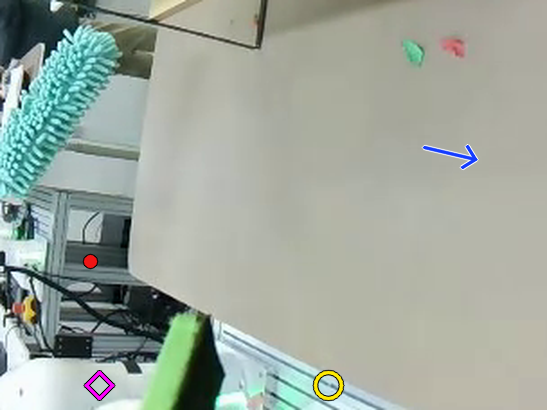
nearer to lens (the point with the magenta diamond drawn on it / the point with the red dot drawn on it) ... The point with the magenta diamond drawn on it.
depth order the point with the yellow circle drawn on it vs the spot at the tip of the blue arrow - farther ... The point with the yellow circle drawn on it.
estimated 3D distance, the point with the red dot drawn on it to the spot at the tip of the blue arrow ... 2161 millimeters.
